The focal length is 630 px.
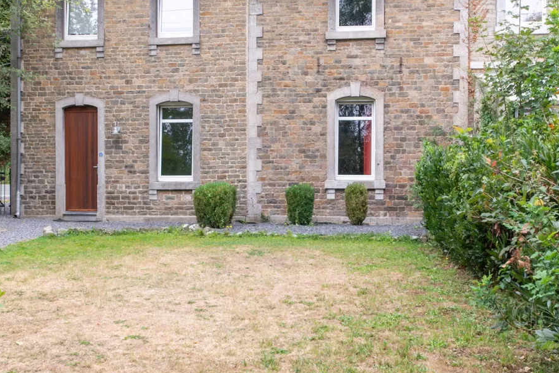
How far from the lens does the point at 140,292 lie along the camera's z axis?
21.4 feet

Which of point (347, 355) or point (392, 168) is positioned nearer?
point (347, 355)

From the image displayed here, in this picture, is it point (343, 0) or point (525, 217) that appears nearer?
point (525, 217)

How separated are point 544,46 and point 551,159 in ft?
10.2

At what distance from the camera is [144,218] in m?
14.3

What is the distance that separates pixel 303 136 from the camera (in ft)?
46.2

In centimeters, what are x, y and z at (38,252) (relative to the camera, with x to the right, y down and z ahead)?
(-363, 99, 924)

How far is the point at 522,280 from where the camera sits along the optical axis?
523cm

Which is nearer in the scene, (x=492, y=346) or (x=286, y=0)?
(x=492, y=346)

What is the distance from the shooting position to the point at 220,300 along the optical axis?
6245mm

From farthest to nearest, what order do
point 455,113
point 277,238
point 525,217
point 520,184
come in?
point 455,113, point 277,238, point 520,184, point 525,217

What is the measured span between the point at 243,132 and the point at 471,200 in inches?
347

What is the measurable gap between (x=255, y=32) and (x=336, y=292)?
8867mm

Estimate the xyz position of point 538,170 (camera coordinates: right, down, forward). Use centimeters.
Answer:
(186, -11, 466)

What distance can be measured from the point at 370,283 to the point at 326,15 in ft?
27.7

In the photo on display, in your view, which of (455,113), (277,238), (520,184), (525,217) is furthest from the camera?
(455,113)

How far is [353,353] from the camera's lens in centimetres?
451

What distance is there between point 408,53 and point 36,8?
27.0 ft

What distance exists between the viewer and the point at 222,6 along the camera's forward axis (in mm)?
14354

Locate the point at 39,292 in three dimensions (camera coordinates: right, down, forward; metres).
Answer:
(-2.52, 1.11, 6.44)

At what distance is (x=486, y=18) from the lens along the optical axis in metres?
13.8

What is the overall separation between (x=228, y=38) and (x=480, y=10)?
5427 mm

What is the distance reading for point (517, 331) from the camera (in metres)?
5.11
